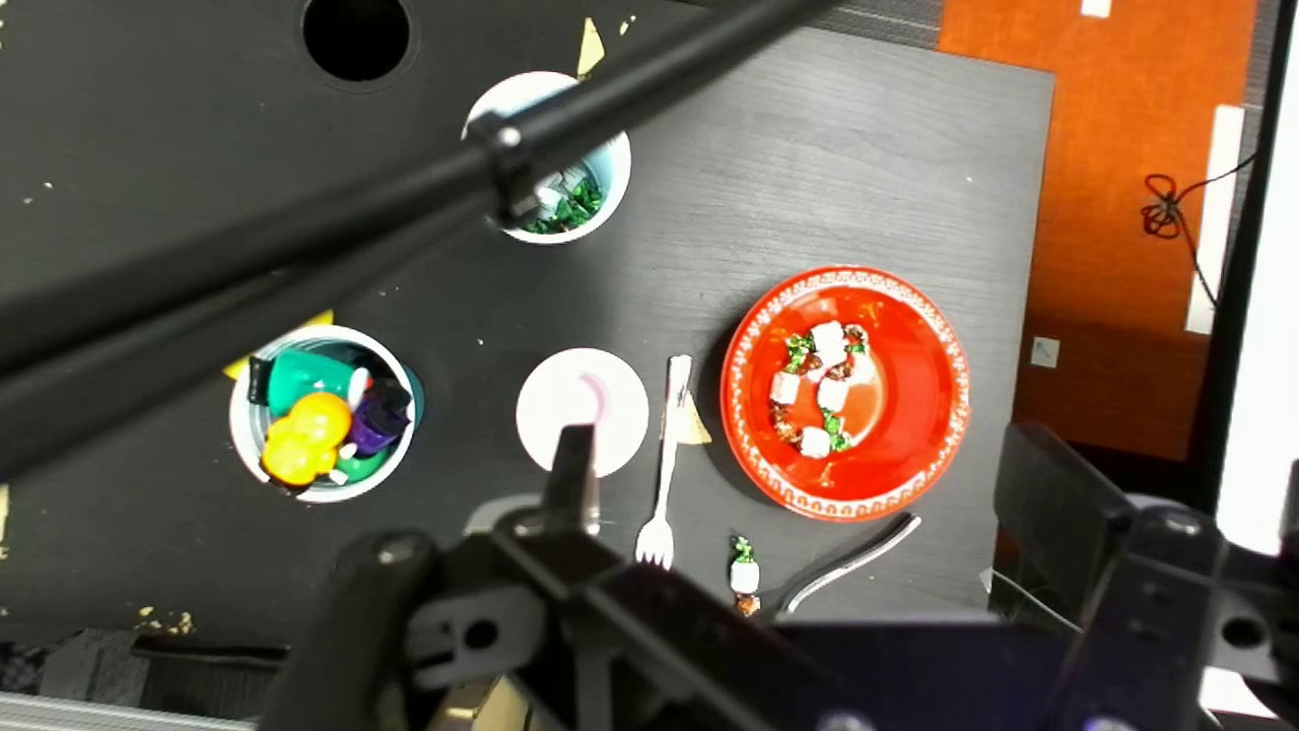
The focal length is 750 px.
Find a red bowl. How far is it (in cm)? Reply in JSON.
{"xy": [929, 448], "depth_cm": 53.0}
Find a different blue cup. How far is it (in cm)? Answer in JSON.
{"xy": [241, 432], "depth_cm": 40.6}
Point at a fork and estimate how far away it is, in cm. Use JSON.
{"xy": [665, 461], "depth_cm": 54.9}
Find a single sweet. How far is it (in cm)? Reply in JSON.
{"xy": [746, 578], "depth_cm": 55.6}
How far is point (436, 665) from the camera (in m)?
0.11
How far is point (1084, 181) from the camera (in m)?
1.40
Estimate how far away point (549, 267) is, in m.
0.54
